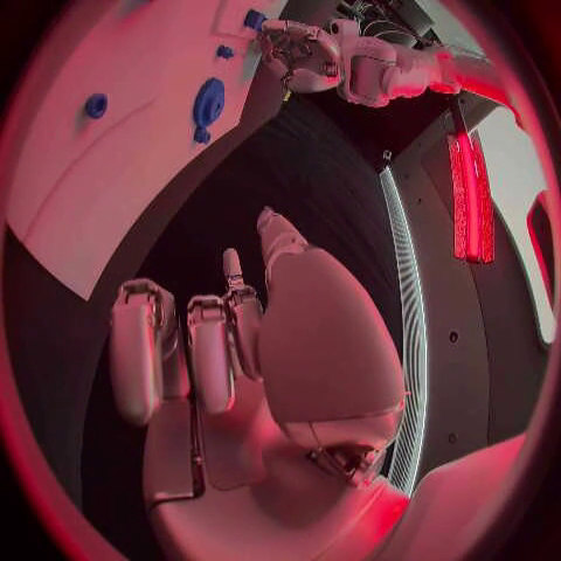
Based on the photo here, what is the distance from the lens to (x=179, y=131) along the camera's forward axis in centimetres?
14.5

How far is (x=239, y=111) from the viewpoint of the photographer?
25.8cm

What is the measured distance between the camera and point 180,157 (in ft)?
0.588

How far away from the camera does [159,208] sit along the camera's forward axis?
20.4cm

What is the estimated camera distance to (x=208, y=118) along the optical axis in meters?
0.165

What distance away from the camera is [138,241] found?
0.181 m

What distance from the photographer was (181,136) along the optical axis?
0.155m

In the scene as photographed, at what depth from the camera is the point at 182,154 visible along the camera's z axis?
18.2 cm

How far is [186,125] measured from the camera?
0.495 ft
